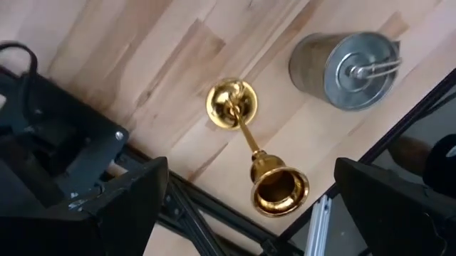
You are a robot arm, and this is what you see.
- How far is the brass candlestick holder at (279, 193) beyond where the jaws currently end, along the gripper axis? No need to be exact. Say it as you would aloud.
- Two centimetres.
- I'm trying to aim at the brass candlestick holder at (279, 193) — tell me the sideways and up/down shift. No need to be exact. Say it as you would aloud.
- Two centimetres to the right; three centimetres down.
